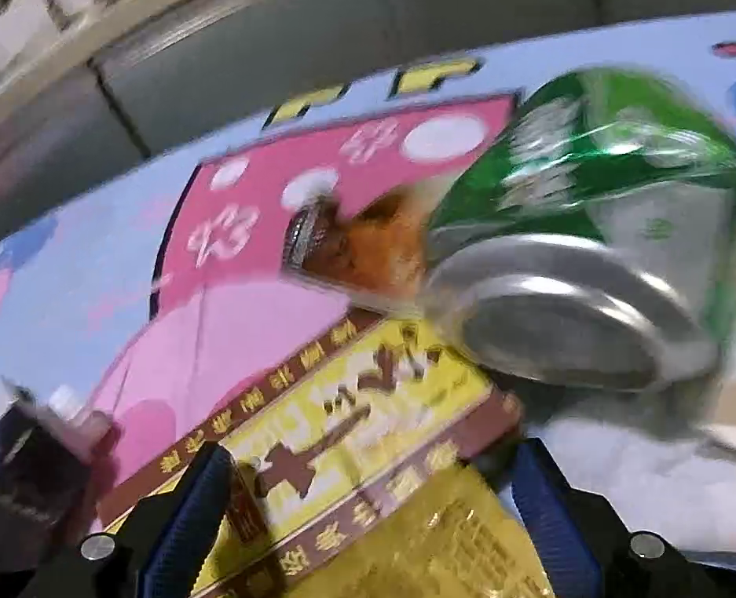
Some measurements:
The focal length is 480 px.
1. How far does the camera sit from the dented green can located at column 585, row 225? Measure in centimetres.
8.5 centimetres
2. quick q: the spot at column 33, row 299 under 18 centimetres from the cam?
no
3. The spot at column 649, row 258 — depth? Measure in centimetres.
7.8 centimetres
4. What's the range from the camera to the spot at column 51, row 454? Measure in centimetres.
14.0 centimetres
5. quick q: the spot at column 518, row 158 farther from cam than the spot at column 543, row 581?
yes
